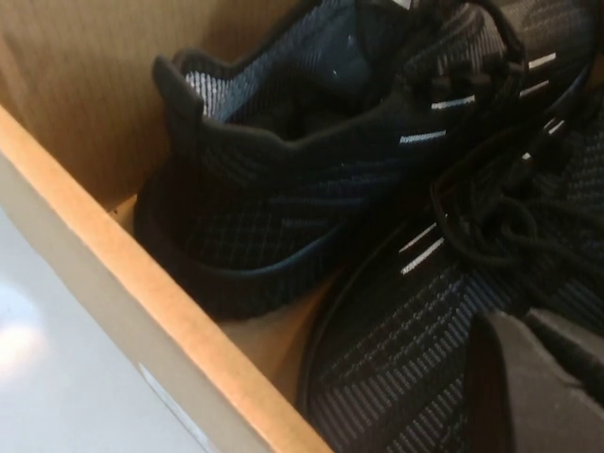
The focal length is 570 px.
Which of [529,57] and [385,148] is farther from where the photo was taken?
[529,57]

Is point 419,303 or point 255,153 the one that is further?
point 419,303

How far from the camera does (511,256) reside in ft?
0.635

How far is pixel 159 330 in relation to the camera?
11.5 centimetres

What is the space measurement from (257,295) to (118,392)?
68mm

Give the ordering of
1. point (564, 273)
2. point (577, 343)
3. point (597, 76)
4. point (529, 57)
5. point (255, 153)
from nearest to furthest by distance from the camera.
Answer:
point (577, 343)
point (255, 153)
point (564, 273)
point (529, 57)
point (597, 76)

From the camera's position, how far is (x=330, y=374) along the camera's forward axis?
0.192m

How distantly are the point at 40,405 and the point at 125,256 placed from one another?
0.453ft

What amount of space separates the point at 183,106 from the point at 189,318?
2.67 inches

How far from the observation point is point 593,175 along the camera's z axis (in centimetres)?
19.9

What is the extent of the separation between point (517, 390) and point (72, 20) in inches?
6.50

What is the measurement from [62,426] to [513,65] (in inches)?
9.08

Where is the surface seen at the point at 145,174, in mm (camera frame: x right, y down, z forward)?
(-71, -24, 261)

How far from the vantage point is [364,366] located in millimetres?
189

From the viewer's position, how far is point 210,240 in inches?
7.92

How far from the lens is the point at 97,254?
11.6 cm

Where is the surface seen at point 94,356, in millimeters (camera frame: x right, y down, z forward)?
(-84, 53, 233)

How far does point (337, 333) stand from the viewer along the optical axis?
20.2cm

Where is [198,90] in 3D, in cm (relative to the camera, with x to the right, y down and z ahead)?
(-3.2, -4.2, 17.9)

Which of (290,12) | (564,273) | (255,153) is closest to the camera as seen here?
(255,153)

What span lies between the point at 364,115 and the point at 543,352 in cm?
12.8

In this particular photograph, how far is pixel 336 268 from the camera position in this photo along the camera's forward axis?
247mm

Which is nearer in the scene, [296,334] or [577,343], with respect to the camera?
[577,343]
